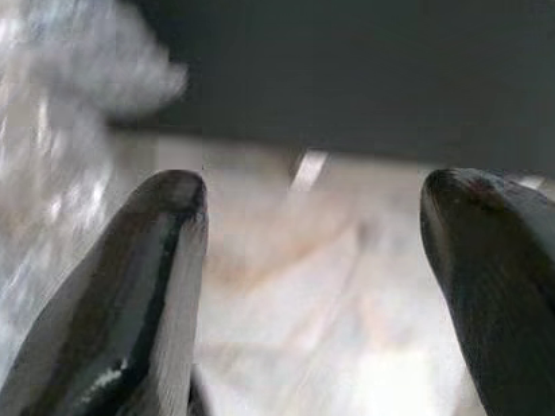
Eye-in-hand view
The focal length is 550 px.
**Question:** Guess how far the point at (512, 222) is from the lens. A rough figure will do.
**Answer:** about 0.08 m

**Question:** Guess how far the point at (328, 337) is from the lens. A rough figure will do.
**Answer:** about 0.87 m

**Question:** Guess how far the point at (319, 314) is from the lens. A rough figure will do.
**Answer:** about 0.88 m

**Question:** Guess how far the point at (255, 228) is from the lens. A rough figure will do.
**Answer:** about 0.92 m

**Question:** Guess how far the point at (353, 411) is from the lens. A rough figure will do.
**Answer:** about 0.83 m

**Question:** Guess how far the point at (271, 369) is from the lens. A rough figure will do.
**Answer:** about 0.83 m

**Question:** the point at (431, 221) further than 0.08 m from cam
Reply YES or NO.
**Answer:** YES

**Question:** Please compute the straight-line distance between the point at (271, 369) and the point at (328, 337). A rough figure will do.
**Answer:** about 0.10 m

